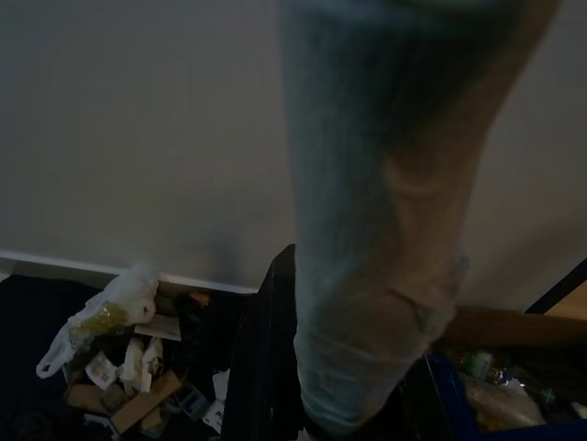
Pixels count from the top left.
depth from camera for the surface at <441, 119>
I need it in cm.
4.5 cm

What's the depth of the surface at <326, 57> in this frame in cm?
4.6 cm

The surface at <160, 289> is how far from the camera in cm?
81.0 cm

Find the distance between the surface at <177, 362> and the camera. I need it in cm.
72.9 cm

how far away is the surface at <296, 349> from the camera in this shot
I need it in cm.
6.5 cm

